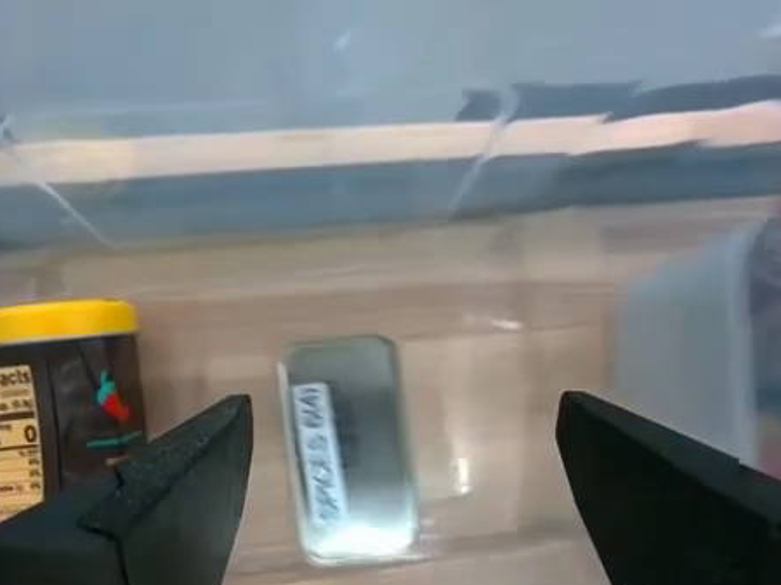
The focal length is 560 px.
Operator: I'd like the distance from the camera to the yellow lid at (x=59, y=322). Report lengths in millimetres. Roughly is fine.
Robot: approx. 179 millimeters
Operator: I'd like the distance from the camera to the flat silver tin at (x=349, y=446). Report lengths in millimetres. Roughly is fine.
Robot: approx. 227 millimeters
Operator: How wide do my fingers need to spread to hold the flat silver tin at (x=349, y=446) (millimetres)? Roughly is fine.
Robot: approx. 46 millimeters
